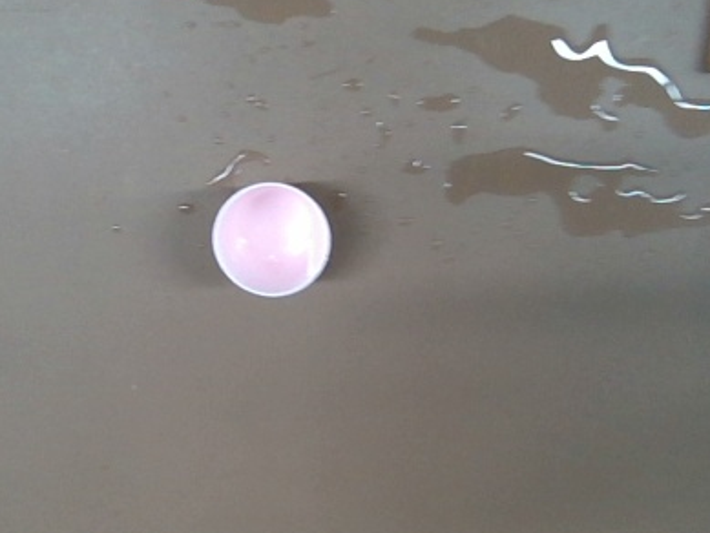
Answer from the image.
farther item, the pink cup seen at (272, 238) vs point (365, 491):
Point (365, 491)
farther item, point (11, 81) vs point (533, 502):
Point (533, 502)
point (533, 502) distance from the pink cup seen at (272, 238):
335 mm
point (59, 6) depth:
508 mm
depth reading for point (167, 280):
557 mm
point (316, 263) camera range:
494 mm
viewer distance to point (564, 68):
546 mm
